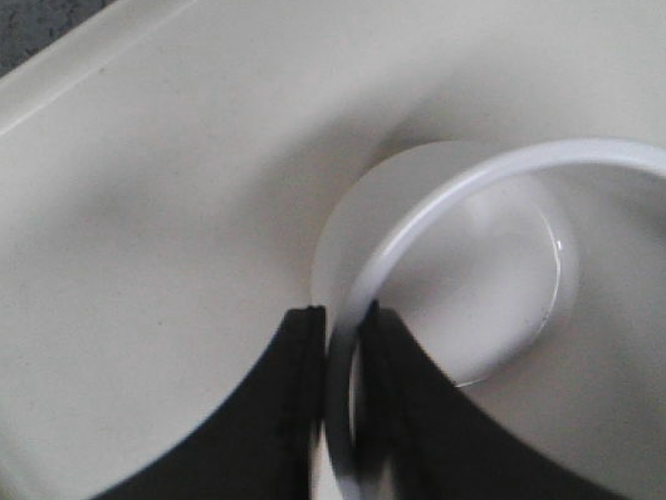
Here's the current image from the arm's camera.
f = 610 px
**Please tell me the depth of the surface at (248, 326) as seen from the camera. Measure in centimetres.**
Roughly 20.3cm

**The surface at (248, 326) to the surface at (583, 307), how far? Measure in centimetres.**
Roughly 10.4cm

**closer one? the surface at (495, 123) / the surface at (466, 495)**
The surface at (466, 495)

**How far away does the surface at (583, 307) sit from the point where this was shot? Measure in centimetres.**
Roughly 18.4cm

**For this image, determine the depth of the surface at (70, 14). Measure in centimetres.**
Roughly 19.7cm

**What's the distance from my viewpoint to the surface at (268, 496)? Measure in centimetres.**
Roughly 6.4cm

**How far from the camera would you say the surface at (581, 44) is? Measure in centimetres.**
Roughly 21.0cm

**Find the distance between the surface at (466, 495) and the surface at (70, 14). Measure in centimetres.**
Roughly 19.4cm

